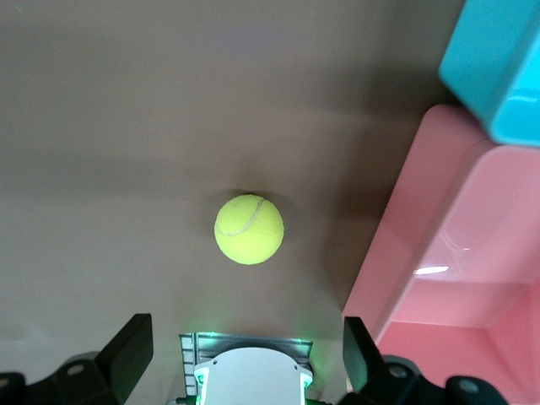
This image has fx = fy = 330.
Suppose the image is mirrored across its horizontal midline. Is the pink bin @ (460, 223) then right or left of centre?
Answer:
right
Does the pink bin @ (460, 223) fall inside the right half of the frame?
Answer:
yes
